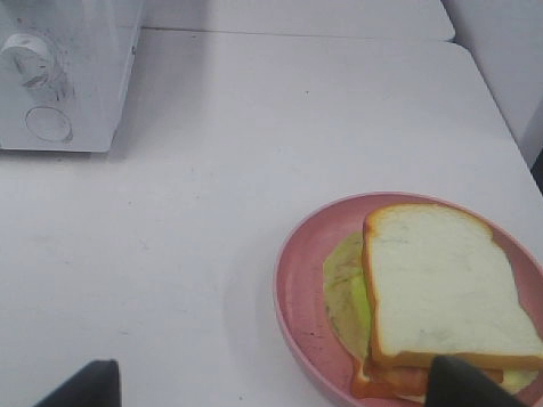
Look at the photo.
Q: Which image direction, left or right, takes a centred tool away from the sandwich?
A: Left
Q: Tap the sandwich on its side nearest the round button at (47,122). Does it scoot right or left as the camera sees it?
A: Right
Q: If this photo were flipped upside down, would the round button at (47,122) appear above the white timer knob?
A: Yes
